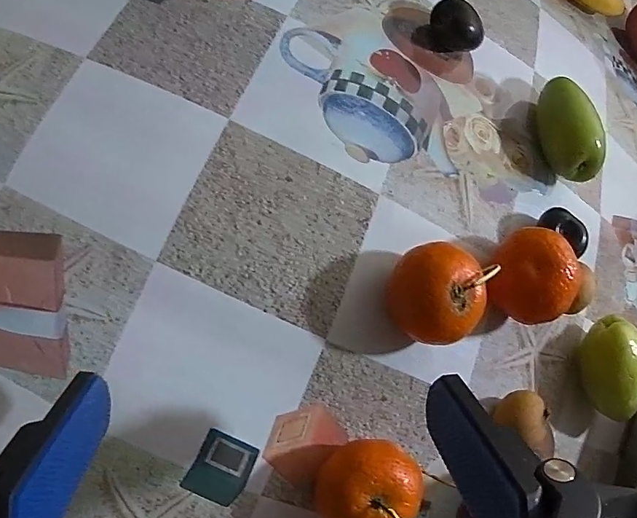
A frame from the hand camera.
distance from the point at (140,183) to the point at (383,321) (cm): 10.4
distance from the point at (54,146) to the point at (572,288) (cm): 20.9
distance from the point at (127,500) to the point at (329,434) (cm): 7.7
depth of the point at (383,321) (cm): 16.9
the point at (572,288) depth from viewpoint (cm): 16.0
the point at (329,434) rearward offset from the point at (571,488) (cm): 8.6
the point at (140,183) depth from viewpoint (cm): 15.0
